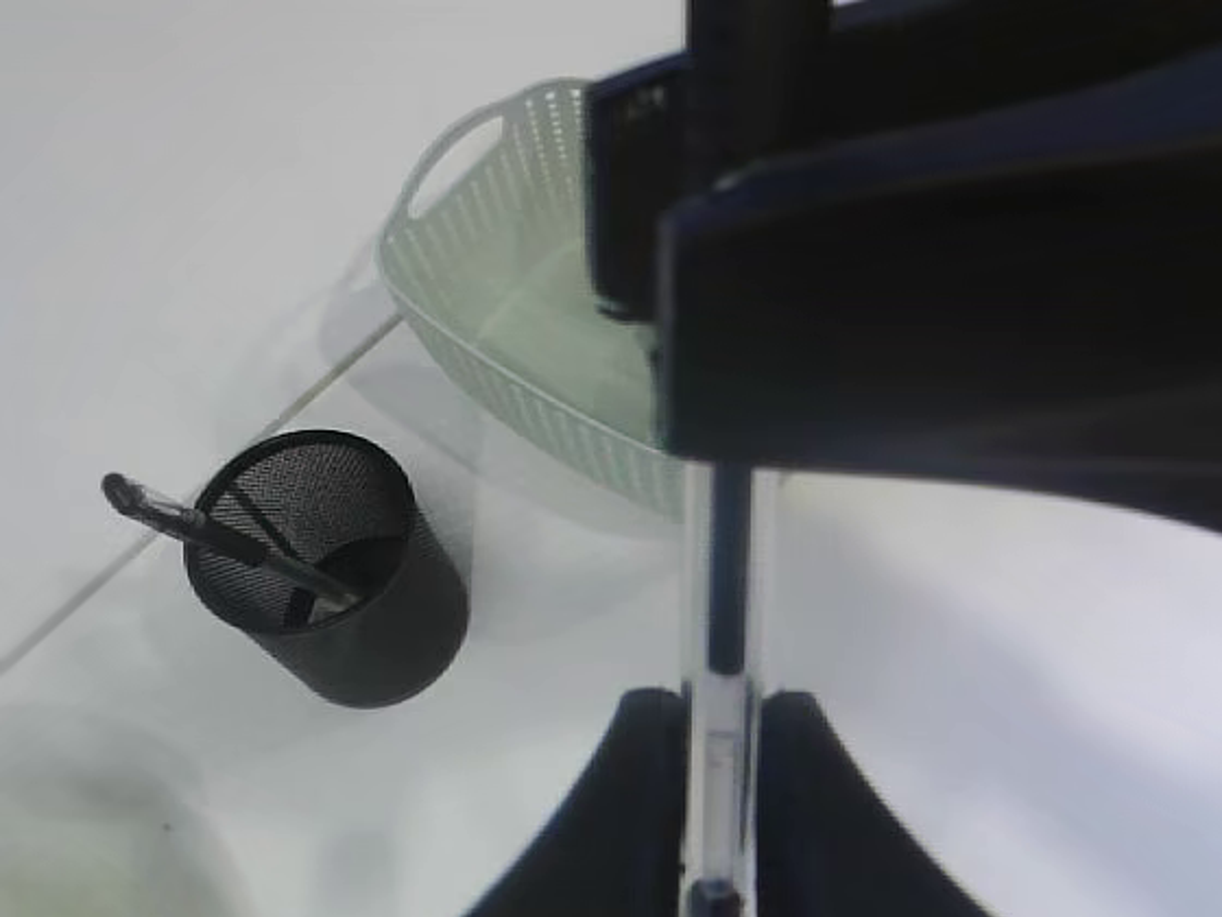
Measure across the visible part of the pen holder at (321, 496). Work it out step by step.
Physical size: about 12.2 cm
Edge pixels: (221, 472), (454, 652)
Size in pixels = sqrt((454 - 221)^2 + (652 - 472)^2) = 294 px
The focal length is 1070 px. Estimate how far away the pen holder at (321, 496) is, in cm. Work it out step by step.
Distance from the camera = focal length * physical size / size in pixels = 1070 * 12.2 / 294 = 44.4 cm
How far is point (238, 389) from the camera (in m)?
0.55
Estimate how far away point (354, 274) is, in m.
0.58
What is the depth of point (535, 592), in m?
0.49
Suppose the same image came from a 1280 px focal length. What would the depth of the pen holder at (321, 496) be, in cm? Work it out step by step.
Distance from the camera = focal length * physical size / size in pixels = 1280 * 12.2 / 294 = 53.1 cm
